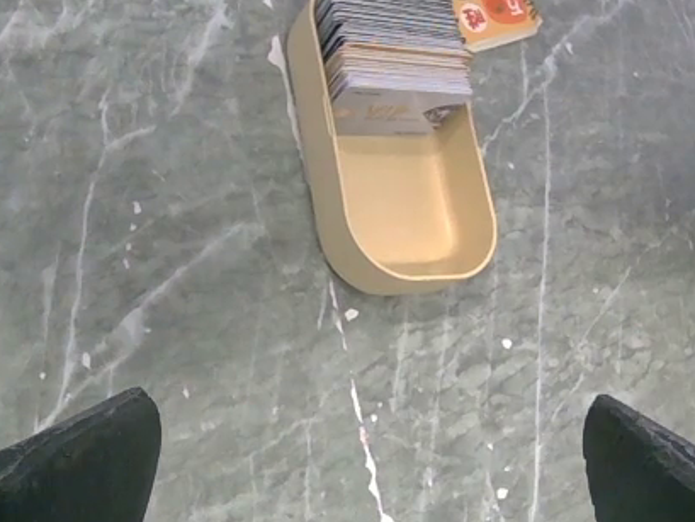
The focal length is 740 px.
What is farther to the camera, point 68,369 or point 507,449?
point 507,449

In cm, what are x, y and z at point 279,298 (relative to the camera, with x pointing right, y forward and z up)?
(-3.6, 40.5, -2.1)

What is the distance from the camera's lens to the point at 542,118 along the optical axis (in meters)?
0.55

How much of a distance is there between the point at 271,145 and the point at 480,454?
221 millimetres

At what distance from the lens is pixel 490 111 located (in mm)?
527

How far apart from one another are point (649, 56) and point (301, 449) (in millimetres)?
481

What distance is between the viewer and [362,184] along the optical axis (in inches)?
17.69

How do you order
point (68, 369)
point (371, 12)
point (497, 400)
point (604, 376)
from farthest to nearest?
point (604, 376), point (497, 400), point (371, 12), point (68, 369)

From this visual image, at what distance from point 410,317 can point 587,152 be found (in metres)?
0.23

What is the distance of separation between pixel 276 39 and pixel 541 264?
0.749ft

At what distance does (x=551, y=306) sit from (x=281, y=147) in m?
0.21

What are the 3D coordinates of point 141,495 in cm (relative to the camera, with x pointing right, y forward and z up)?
(-3.9, 14.0, -4.5)

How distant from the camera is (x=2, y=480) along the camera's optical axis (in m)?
0.10

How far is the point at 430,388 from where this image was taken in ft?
1.41

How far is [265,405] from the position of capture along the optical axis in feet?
1.25

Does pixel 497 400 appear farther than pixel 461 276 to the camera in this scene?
Yes

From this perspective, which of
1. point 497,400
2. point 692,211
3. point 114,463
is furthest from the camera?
point 692,211

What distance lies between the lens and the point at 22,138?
37.0cm

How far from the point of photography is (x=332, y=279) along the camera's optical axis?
425 millimetres

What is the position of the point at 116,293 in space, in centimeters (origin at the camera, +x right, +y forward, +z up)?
(-11.2, 36.6, -1.6)

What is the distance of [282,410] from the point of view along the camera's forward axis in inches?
15.18

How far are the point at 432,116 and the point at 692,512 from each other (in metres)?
0.39

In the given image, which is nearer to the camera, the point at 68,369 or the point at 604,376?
the point at 68,369
